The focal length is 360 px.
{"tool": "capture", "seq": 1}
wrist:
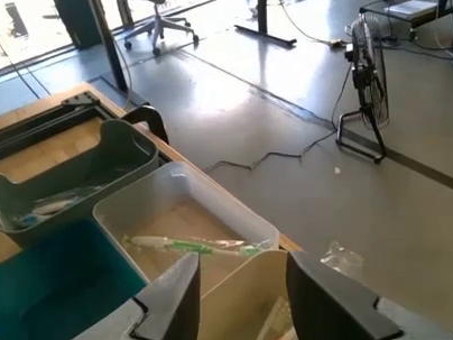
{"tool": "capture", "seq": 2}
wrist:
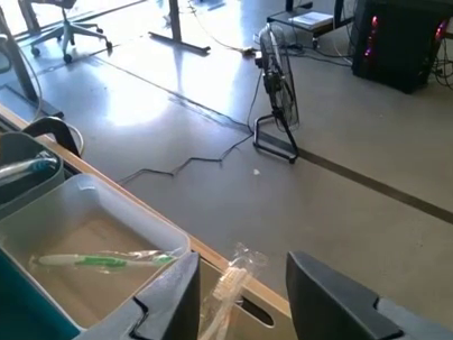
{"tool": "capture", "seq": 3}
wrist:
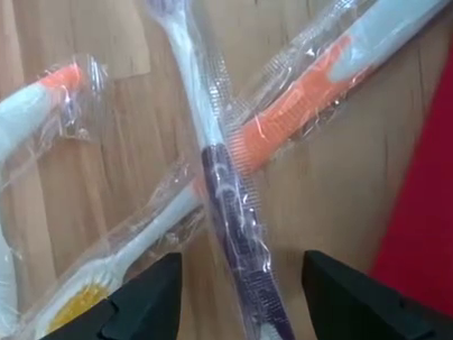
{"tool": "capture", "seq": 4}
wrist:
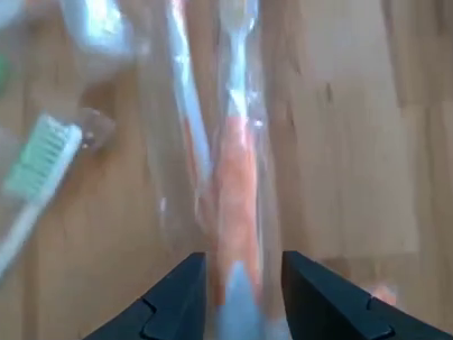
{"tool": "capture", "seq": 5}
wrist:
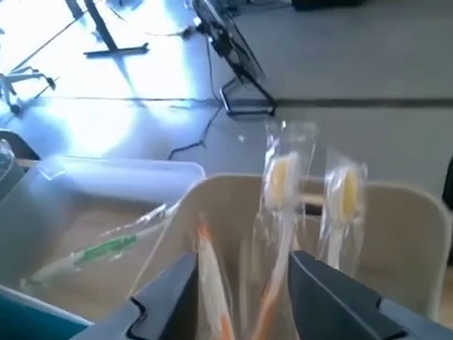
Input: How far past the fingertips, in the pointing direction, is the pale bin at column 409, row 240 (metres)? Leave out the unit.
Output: 0.068
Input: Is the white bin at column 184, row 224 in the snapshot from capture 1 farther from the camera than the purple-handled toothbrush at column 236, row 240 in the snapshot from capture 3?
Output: Yes.
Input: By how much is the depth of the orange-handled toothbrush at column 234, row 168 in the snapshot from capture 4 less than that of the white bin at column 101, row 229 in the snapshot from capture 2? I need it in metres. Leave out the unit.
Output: 0.329
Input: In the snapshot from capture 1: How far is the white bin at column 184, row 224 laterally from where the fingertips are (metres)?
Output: left by 0.049
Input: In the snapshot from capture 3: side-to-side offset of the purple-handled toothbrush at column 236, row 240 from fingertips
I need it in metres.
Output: left by 0.005
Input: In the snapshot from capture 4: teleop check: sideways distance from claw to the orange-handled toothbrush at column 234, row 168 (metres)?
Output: left by 0.004
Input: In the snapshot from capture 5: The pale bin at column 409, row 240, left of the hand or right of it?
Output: right
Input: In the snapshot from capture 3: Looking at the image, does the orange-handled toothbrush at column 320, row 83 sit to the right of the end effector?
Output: Yes.
